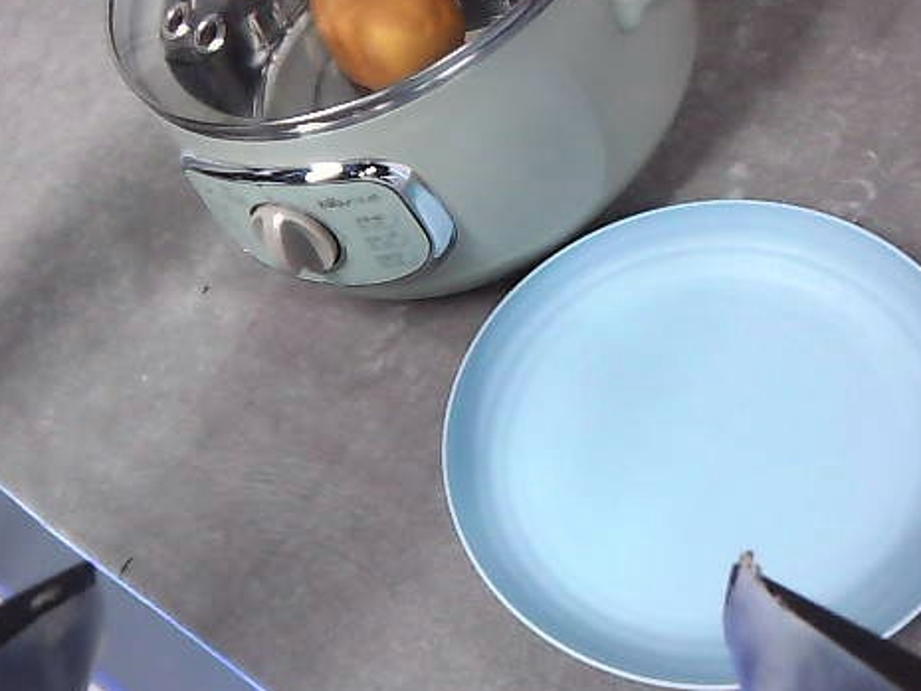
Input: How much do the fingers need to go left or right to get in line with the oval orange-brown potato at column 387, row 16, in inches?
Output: 0.5 inches left.
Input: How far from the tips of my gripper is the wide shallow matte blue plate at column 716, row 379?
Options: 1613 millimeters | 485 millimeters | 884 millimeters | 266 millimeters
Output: 266 millimeters
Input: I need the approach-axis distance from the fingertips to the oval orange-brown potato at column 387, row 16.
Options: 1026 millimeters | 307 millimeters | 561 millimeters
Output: 307 millimeters
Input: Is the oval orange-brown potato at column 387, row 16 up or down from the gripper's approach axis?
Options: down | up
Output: up
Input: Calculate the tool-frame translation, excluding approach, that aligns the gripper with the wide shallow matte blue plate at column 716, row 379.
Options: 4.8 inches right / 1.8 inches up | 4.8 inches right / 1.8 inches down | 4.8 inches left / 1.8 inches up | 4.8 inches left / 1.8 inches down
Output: 4.8 inches right / 1.8 inches down
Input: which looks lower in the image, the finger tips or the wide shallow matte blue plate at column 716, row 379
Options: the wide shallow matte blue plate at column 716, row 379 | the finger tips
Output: the finger tips
